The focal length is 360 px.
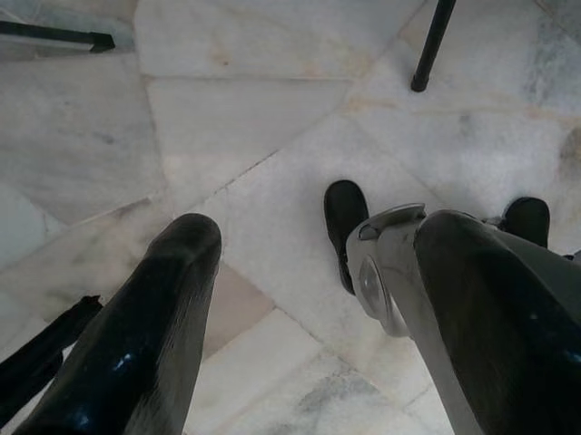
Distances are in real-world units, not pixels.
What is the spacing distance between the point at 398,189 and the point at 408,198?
0.89 inches

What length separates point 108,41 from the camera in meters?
0.58

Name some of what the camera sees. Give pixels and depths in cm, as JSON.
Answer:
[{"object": "marble floor", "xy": [273, 119], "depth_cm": 59.5}]

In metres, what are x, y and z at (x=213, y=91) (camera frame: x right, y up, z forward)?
(-0.130, 0.207, 0.591)

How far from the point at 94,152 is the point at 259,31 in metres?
0.34

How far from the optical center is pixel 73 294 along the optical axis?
636mm

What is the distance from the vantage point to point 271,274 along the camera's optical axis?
0.62m

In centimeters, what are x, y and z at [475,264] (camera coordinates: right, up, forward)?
(3.7, -0.9, 7.4)

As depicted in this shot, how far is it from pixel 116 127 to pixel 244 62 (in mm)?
237

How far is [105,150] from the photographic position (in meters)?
0.61

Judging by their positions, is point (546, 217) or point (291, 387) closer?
point (546, 217)

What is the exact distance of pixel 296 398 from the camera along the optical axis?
2.115 feet

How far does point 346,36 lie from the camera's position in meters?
0.58

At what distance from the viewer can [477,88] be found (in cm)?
57.9

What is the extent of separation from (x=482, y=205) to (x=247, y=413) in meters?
0.54

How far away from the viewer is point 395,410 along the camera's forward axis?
64.1cm
